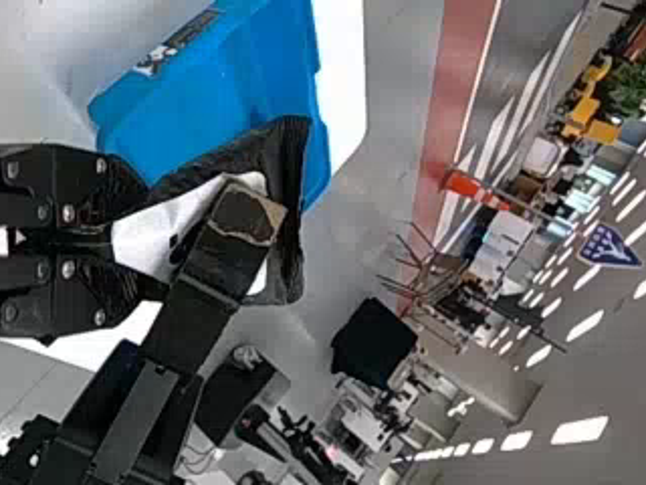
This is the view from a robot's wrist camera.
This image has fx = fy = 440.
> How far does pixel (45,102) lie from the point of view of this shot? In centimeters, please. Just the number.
32.3
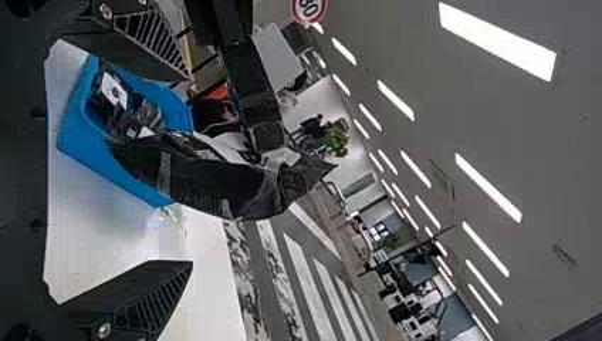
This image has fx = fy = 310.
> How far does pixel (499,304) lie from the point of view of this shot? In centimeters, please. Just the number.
668.1
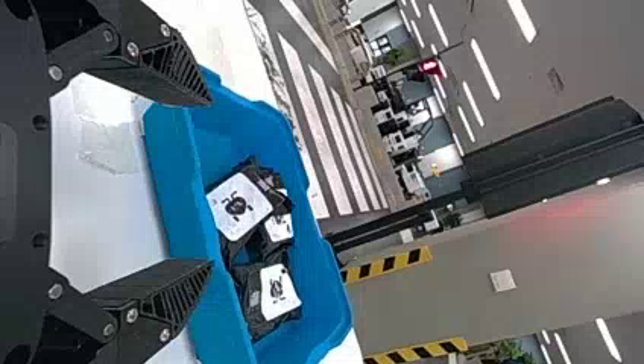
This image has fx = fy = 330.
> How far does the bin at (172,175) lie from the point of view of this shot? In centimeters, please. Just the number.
29.0
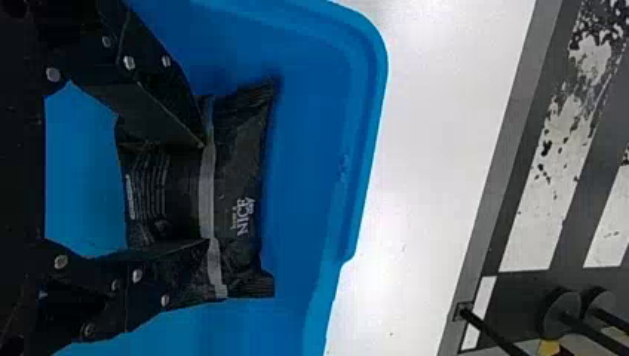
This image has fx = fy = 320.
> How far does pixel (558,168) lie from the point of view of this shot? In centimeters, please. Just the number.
155.6
